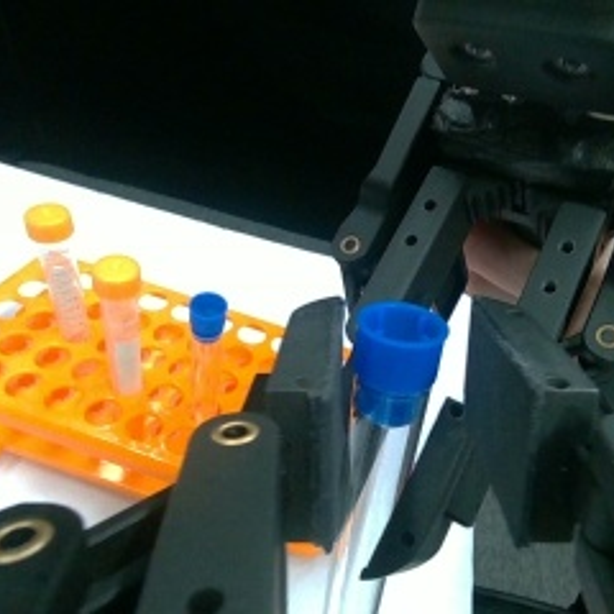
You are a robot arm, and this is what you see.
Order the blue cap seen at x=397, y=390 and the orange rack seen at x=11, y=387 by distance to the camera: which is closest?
the blue cap
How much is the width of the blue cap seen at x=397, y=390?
about 17 mm
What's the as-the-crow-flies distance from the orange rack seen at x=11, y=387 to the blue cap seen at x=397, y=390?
about 254 mm
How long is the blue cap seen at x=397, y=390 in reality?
about 27 mm
